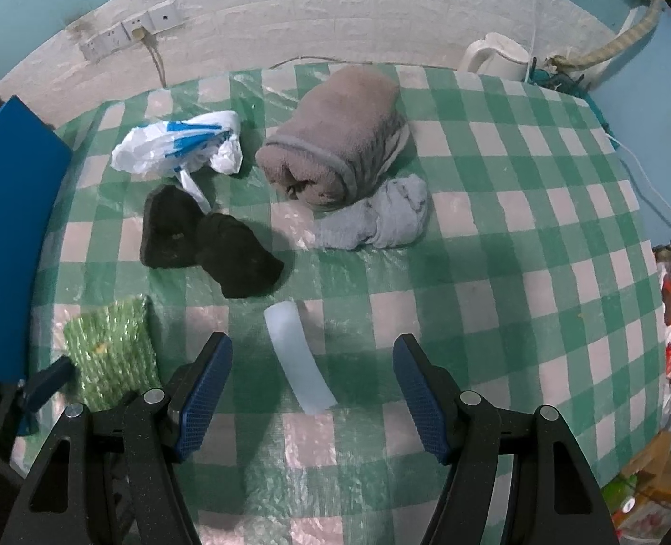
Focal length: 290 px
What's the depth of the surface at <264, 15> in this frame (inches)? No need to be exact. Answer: 20
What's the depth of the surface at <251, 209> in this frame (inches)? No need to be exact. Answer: 8
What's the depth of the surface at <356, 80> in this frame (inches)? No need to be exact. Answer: 6
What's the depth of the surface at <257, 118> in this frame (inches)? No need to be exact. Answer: 8
